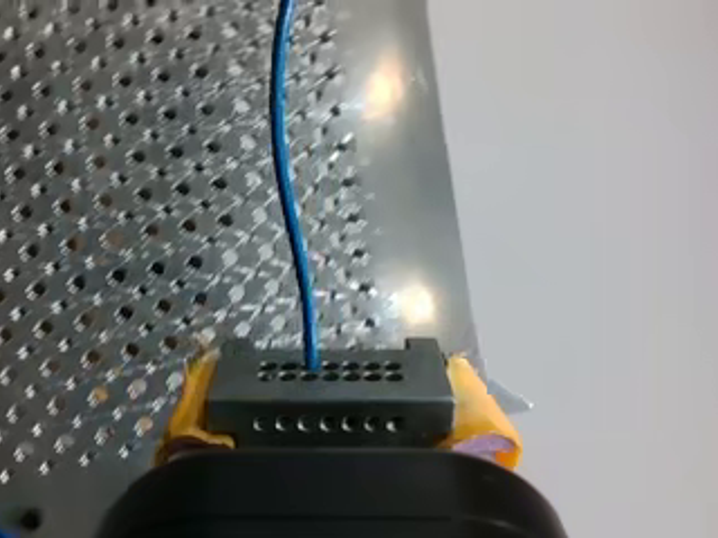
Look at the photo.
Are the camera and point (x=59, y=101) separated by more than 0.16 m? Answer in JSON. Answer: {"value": true}
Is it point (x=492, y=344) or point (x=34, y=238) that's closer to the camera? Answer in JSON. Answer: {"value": "point (x=34, y=238)"}
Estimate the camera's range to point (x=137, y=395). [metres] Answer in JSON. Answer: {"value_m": 0.349}
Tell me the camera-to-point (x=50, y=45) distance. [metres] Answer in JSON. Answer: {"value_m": 0.343}
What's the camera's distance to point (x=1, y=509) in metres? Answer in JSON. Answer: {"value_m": 0.331}
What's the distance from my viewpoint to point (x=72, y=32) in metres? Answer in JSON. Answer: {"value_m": 0.346}
